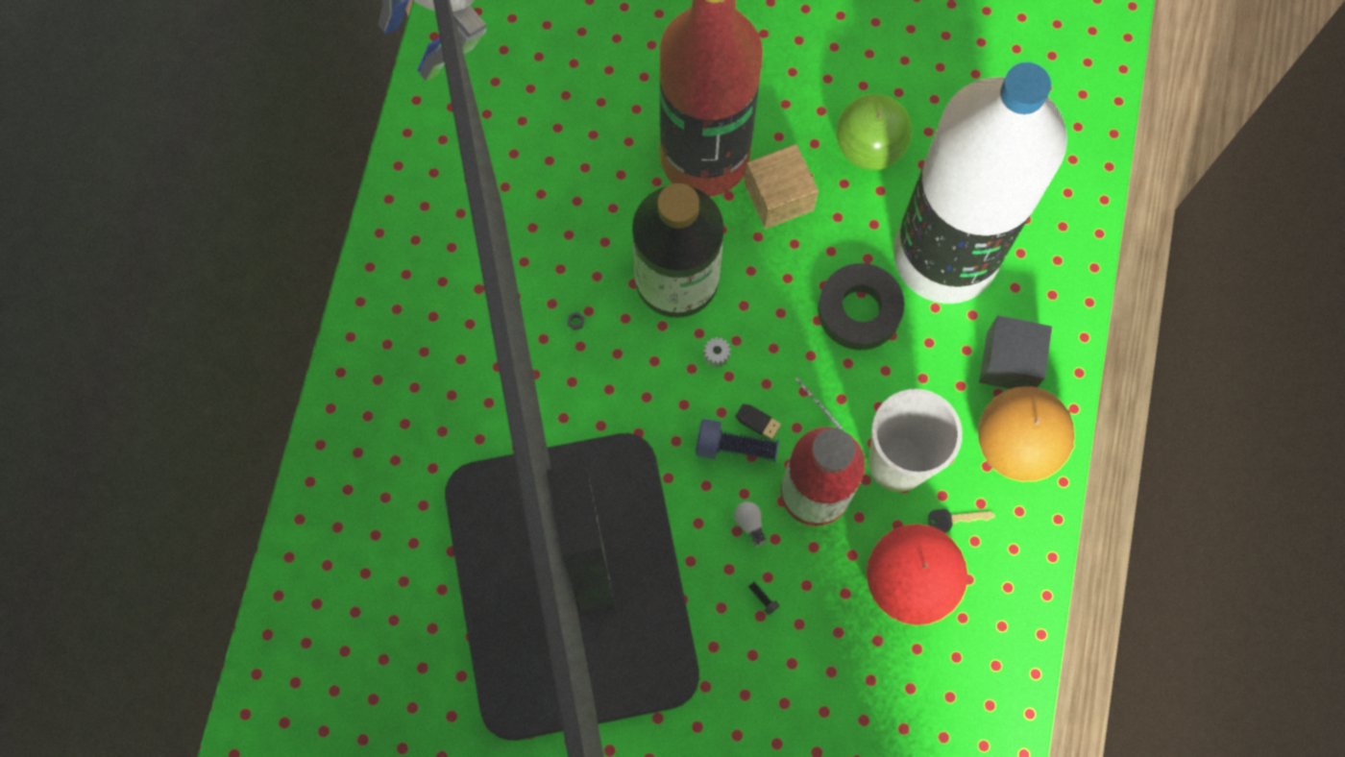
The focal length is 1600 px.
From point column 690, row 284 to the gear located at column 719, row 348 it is 0.08 m.
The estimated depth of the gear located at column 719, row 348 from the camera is 1.29 m.
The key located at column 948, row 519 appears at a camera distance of 1.26 m.
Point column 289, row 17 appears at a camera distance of 1.59 m.
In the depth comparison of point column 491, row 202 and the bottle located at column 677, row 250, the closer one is point column 491, row 202.
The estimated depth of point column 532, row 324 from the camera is 1.31 m.
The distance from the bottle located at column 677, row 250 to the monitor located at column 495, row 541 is 0.27 m.
